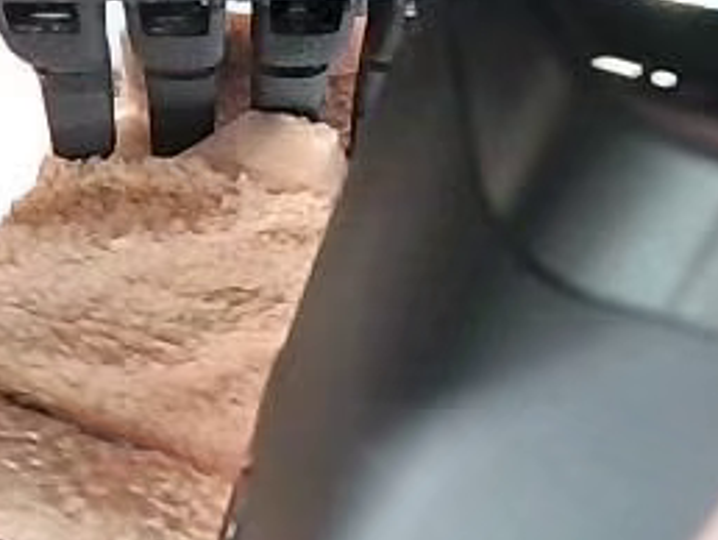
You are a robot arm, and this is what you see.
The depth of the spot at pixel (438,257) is 6.5 cm.
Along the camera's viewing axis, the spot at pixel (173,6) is 11.7 cm out.
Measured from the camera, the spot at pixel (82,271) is 14.3 cm away.
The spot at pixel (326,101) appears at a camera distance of 15.1 cm.
